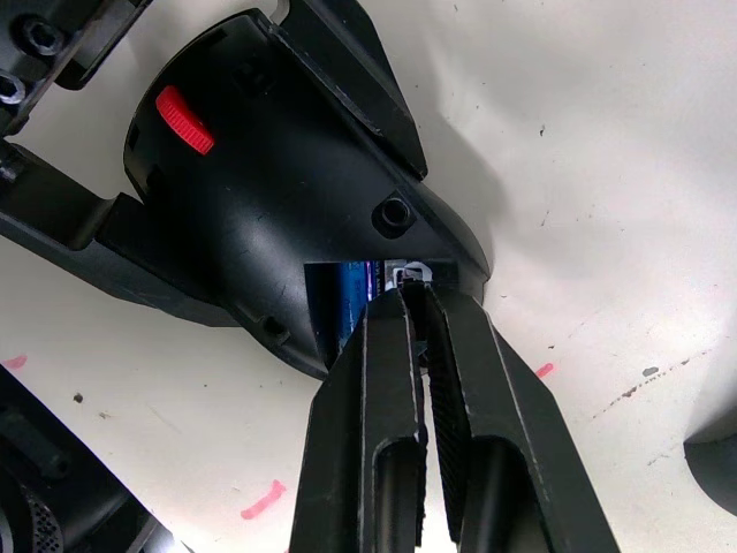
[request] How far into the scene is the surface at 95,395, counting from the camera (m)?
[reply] 0.158 m
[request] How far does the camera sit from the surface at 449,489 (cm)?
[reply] 6.8 cm
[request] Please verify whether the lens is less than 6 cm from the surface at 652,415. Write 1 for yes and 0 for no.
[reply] 0
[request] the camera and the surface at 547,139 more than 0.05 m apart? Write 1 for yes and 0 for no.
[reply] 1
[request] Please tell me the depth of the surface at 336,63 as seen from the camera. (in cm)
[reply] 9.5 cm
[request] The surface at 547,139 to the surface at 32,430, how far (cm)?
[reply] 31.2 cm
